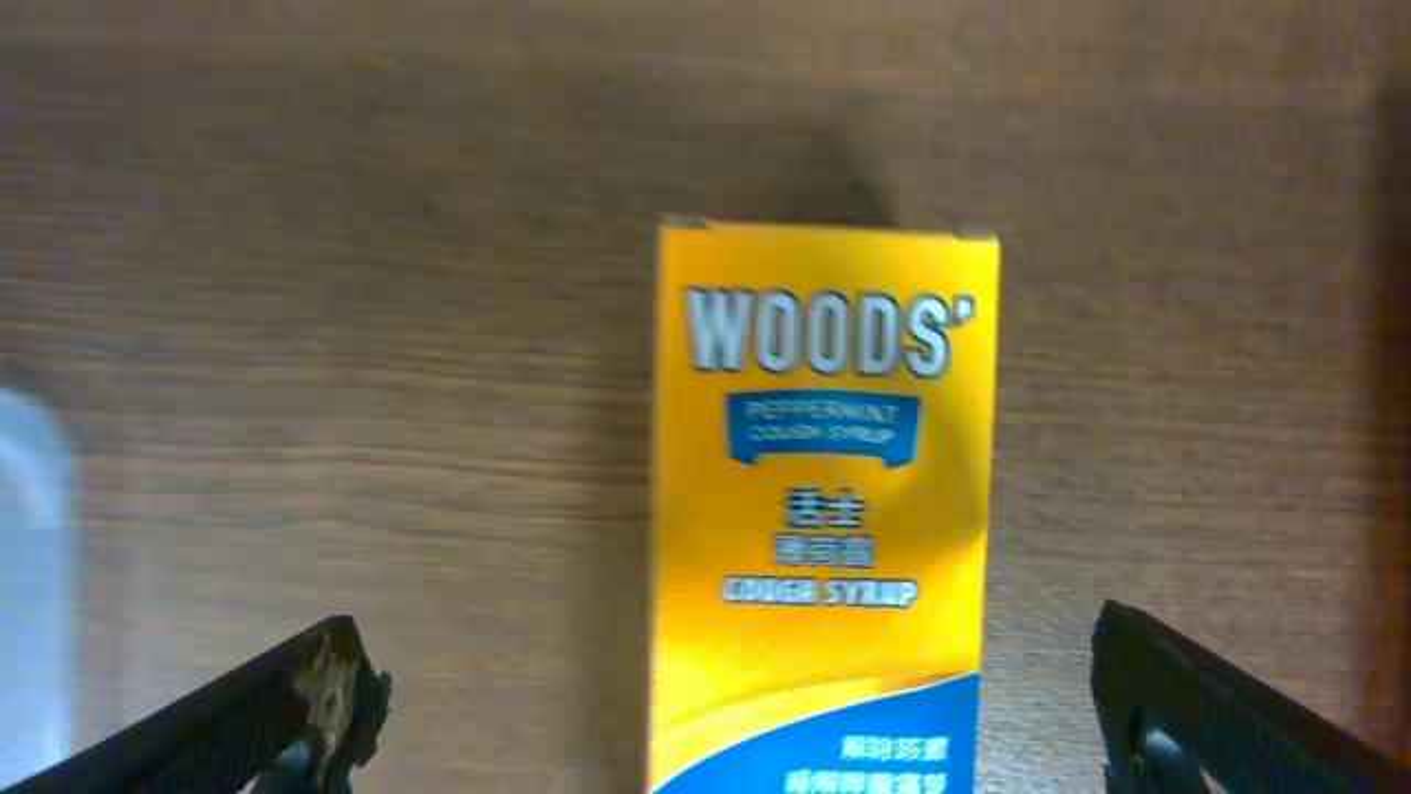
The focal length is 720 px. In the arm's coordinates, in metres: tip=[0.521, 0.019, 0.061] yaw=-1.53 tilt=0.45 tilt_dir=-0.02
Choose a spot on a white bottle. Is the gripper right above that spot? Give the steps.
White bottle: at (36, 453)
Where the gripper would land: (694, 612)
Error right in the image: about -0.145 m
Error up in the image: about 0.023 m
Image right, in the arm's axes = (cos(yaw), sin(yaw)) = (cos(-1.53), sin(-1.53)) = (0.041, -0.999)
Image up, in the arm's axes = (-sin(yaw), cos(yaw)) = (0.999, 0.041)
Move = error right * image right + error up * image up = -0.145 * (0.041, -0.999) + 0.023 * (0.999, 0.041) = (0.017, 0.146) m
Target = tip + move = (0.521, 0.019) + (0.017, 0.146) = (0.538, 0.165) m
Length of the move = sqrt(0.017^2 + 0.146^2) = 0.147 m
Lined up (within 0.02 m)? 0.147 >= 0.02, so no
